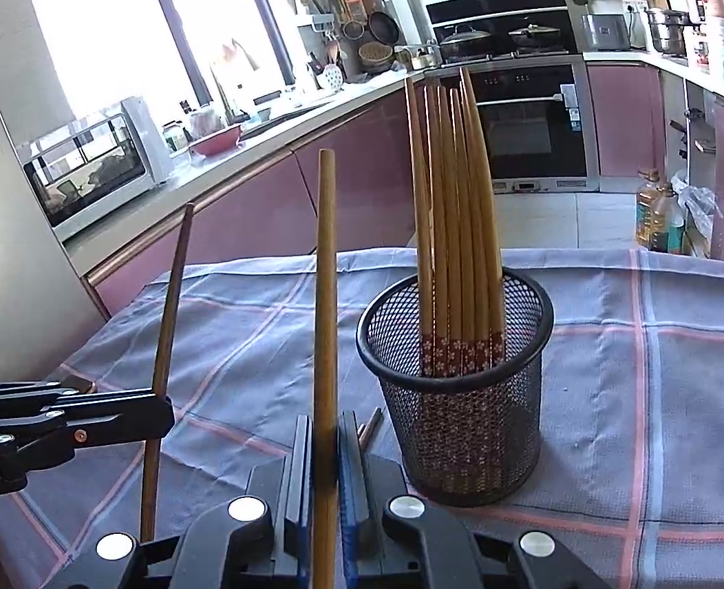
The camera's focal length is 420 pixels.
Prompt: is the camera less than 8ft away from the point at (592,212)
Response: Yes.

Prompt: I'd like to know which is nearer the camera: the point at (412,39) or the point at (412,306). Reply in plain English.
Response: Between the point at (412,39) and the point at (412,306), the one that comes first in depth is the point at (412,306).

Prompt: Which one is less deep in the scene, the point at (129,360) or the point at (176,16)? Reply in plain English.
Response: Weighing the point at (129,360) against the point at (176,16) for camera distance, the nearer is the point at (129,360).

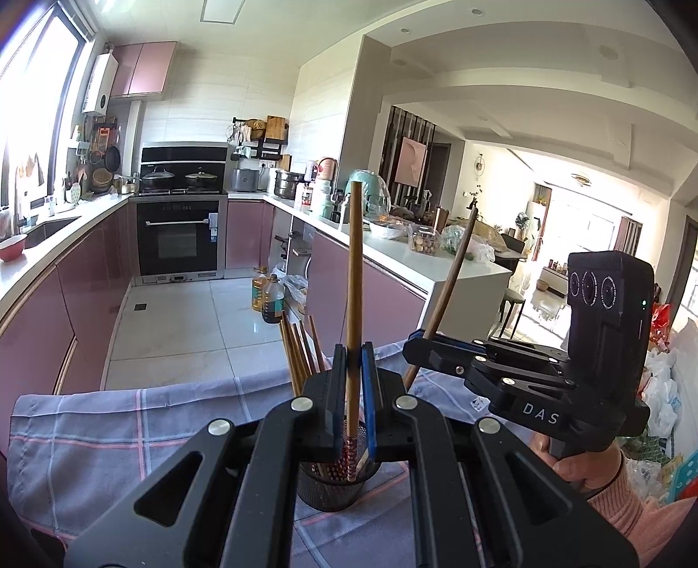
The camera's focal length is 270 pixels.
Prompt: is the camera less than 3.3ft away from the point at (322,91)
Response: No.

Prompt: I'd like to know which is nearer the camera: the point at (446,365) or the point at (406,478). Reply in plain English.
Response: Between the point at (446,365) and the point at (406,478), the one that comes first in depth is the point at (446,365).

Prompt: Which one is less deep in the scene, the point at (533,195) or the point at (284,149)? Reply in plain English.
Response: Weighing the point at (533,195) against the point at (284,149) for camera distance, the nearer is the point at (284,149).

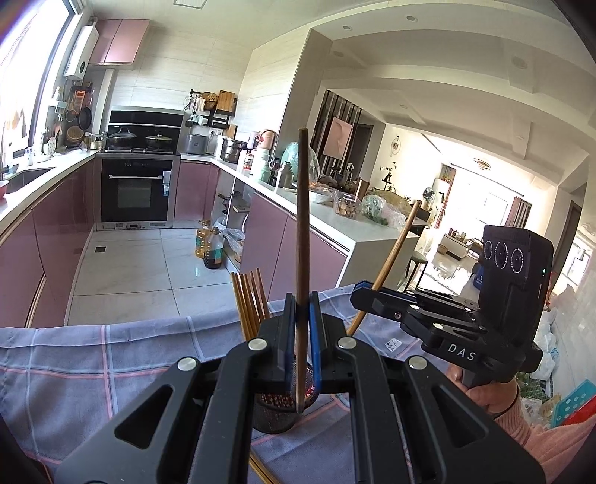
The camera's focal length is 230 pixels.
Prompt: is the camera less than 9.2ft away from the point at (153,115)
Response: Yes.

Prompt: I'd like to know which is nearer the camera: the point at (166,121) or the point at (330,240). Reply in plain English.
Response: Between the point at (166,121) and the point at (330,240), the one that comes first in depth is the point at (330,240).

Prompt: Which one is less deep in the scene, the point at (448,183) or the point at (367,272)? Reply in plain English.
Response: Weighing the point at (448,183) against the point at (367,272) for camera distance, the nearer is the point at (367,272).

